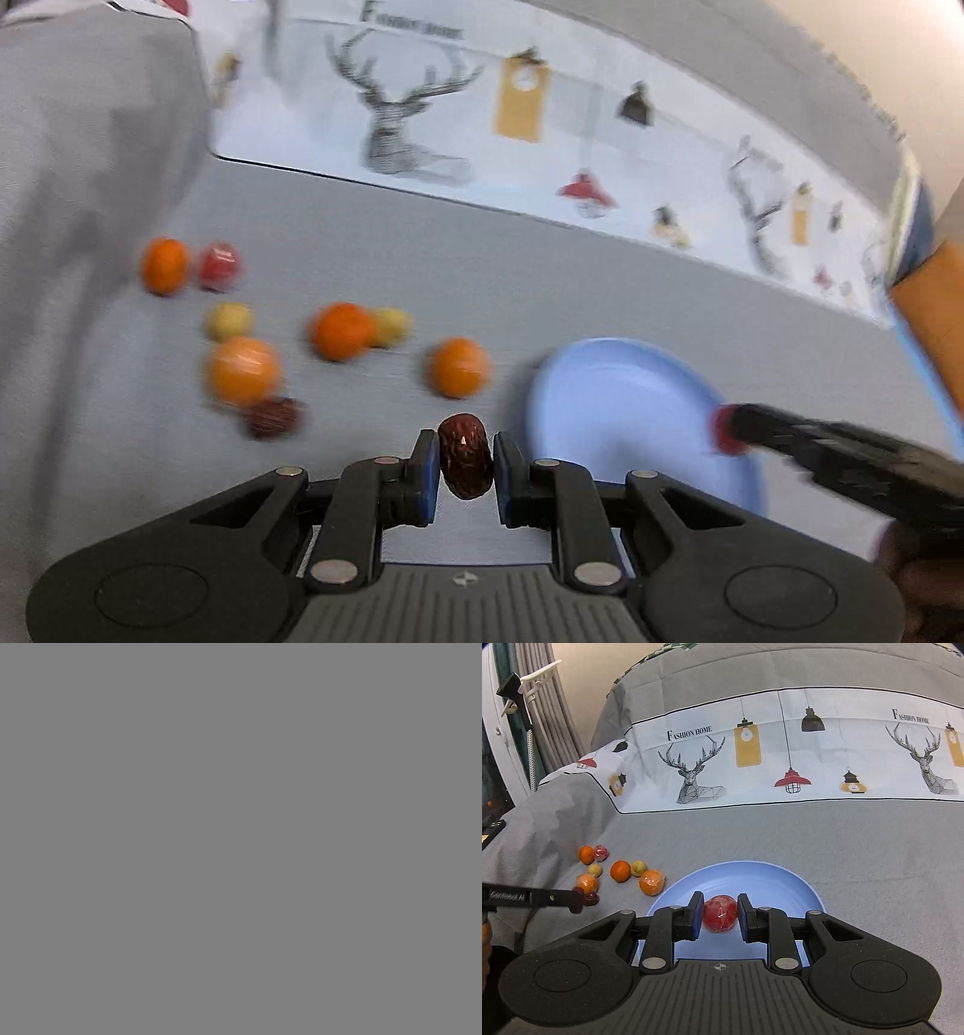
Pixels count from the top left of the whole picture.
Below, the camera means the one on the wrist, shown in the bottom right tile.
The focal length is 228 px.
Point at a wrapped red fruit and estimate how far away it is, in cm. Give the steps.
Position in the image: (720, 912)
Endpoints: (720, 894), (720, 932)
Span in pixels = 932 − 894 = 38 px
Actual span ≈ 2.7 cm
Depth = focal length × actual span / span in pixels = 228 × 2.7 / 38 = 16.2 cm
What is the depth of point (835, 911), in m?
0.226
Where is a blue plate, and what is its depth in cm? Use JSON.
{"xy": [738, 877], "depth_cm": 28.8}
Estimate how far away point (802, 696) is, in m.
0.440
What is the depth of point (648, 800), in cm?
57.7
